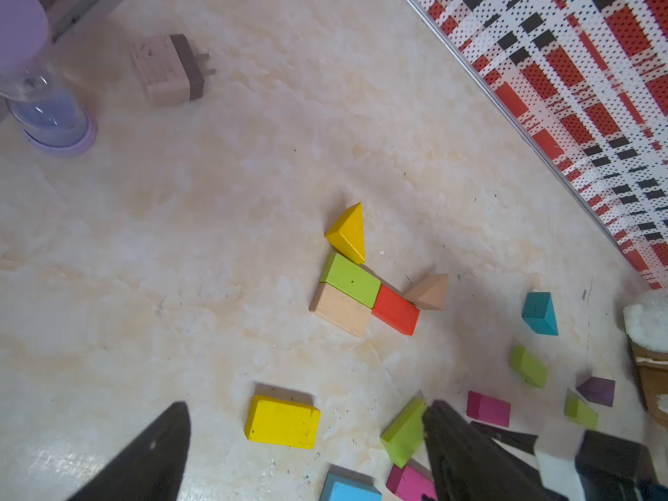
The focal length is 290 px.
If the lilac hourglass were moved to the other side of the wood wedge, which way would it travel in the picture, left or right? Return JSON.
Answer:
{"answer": "right"}
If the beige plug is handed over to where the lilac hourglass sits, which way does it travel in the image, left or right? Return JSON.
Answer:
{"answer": "left"}
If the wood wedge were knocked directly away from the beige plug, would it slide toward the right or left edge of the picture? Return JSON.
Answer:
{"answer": "right"}
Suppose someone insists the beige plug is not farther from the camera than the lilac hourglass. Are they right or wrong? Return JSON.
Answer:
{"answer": "wrong"}
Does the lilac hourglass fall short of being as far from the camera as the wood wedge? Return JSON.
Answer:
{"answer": "yes"}
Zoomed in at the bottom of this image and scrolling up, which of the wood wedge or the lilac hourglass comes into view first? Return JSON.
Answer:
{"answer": "the wood wedge"}
